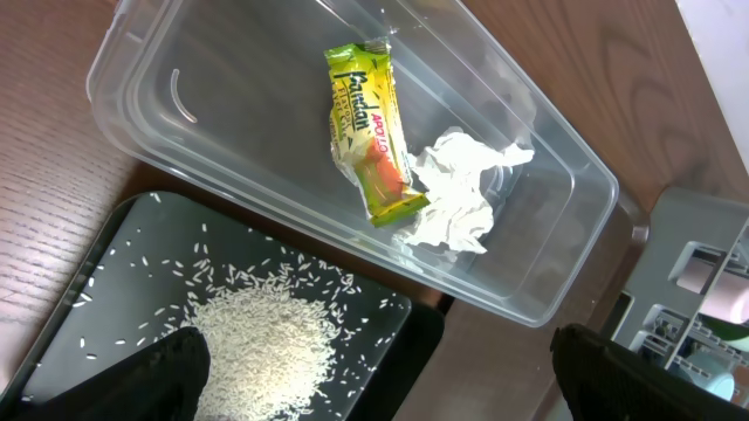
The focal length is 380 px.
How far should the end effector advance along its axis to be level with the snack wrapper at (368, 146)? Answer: That'd be 19.1cm.
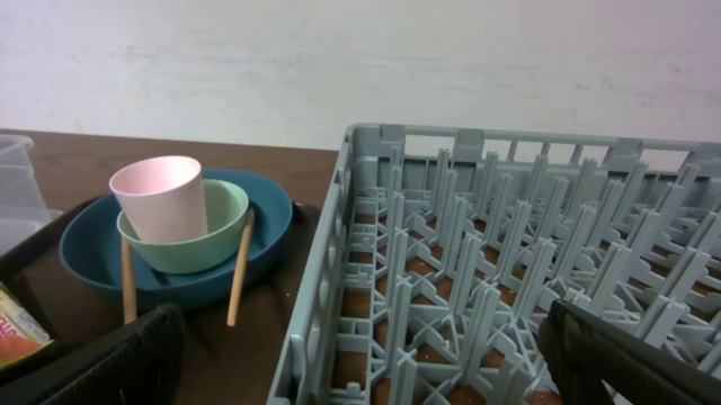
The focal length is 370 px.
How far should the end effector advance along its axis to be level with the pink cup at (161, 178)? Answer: That'd be 25.2cm.
